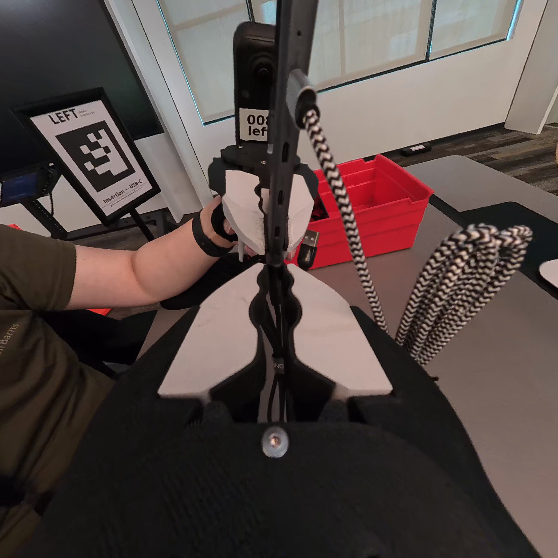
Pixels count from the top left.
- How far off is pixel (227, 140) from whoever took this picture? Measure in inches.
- around 98.5 in
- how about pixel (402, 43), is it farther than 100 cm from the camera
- yes
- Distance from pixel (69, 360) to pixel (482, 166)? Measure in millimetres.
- around 922 mm
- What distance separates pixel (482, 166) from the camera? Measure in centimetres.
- around 55.8 cm
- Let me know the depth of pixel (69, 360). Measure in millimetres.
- around 365 mm
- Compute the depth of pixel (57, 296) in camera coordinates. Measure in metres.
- around 0.348 m
